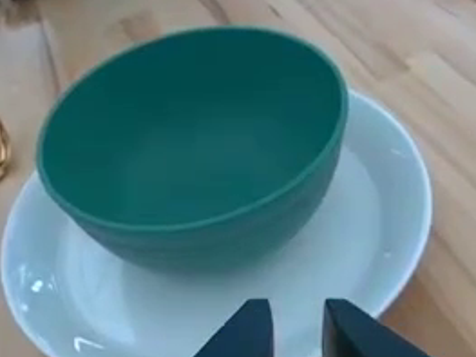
Prompt: the depth at the plate? Roughly is fine.
Response: 29 cm

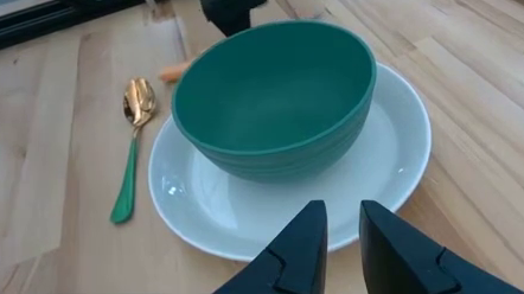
Prompt: the depth at the teal handle? Roughly is fine.
Response: 32 cm

